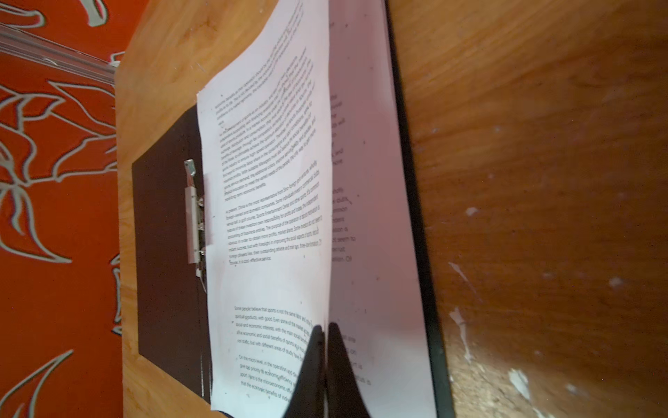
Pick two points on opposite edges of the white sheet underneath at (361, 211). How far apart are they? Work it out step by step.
Real size ≈ 4.5 cm
Opposite edges: (333, 215), (408, 205)
Size in pixels = √((408 - 333)² + (215 - 205)²) = 76 px
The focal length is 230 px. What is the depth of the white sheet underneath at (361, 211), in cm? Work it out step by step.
Depth = focal length × real size / size in pixels = 230 × 4.5 / 76 = 13.6 cm
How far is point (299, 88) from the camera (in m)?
0.164
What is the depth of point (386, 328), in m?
0.124
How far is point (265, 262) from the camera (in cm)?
18.4
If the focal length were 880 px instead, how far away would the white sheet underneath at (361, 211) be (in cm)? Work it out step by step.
Depth = focal length × real size / size in pixels = 880 × 4.5 / 76 = 52.1 cm
